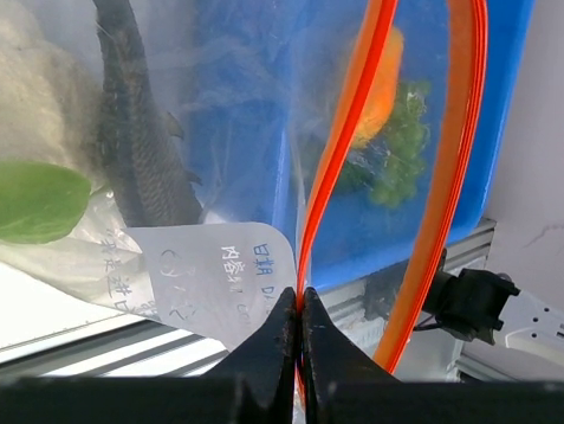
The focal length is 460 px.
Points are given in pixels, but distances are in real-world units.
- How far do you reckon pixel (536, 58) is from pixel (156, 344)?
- Roughly 29.8 in.
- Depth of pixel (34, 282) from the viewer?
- I'd estimate 11.7 in.
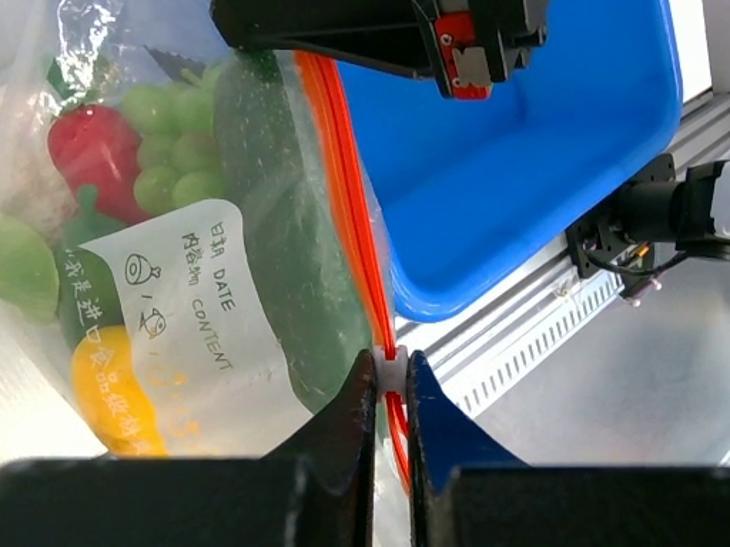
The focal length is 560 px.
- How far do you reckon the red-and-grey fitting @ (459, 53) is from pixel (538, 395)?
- Roughly 18.7 in.
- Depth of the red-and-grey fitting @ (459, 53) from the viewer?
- I'd estimate 5.0 in.
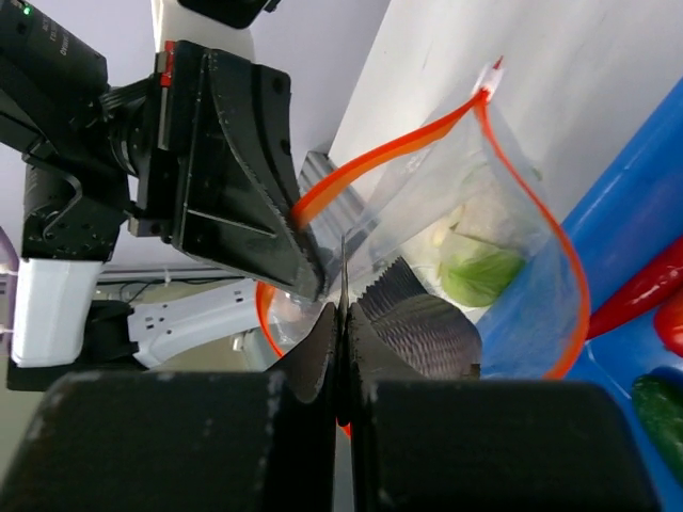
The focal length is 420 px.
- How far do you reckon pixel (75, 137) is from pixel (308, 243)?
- Roughly 6.2 in.
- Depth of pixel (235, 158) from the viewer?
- I'd estimate 8.4 in.
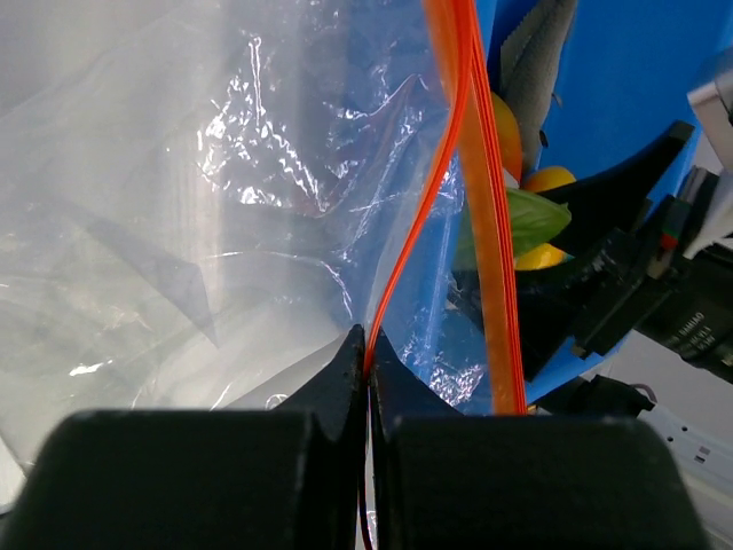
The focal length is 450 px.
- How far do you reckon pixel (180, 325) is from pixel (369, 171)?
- Roughly 5.9 in.
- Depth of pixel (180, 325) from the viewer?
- I'd estimate 10.3 in.
